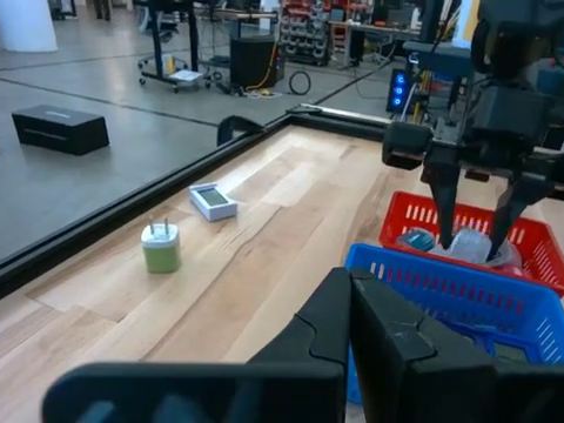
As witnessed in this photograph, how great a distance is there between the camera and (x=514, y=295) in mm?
270

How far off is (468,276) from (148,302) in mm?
253

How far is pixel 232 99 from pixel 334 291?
4206 mm

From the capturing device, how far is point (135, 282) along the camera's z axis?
0.337 meters

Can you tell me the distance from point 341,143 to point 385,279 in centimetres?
42.6

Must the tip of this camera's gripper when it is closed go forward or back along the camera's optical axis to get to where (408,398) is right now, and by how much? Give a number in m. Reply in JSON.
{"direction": "back", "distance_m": 0.051}

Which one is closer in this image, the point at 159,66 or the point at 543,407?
the point at 543,407

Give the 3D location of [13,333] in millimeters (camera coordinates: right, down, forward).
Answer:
(-191, 87, 285)

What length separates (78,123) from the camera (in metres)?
2.621

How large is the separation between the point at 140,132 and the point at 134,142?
0.216 metres

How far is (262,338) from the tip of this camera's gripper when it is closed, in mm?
198

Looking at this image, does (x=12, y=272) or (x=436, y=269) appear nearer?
(x=436, y=269)

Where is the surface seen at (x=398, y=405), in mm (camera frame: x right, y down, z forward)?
(20, 32, 61)

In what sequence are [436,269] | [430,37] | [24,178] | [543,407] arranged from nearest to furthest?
1. [543,407]
2. [436,269]
3. [430,37]
4. [24,178]

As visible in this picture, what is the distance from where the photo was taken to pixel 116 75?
4.601 meters

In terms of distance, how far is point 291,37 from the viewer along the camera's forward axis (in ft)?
16.369

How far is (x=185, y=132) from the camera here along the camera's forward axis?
314.7 cm

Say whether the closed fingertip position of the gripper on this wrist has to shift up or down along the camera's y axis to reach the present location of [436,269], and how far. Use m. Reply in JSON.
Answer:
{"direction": "down", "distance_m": 0.025}

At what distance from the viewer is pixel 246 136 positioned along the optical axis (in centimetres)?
64.6

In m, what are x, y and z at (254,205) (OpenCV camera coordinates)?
(-0.033, -0.008, 0.470)

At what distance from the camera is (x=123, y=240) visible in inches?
15.37

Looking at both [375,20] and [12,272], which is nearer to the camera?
[12,272]

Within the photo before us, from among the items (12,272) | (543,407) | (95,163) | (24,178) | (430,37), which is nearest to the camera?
(543,407)

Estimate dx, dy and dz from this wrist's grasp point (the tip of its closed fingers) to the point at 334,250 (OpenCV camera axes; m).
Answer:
(0.035, 0.021, 0.283)

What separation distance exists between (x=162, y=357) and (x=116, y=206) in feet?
0.676

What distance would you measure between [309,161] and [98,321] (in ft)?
1.294

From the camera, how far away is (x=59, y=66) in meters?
4.811
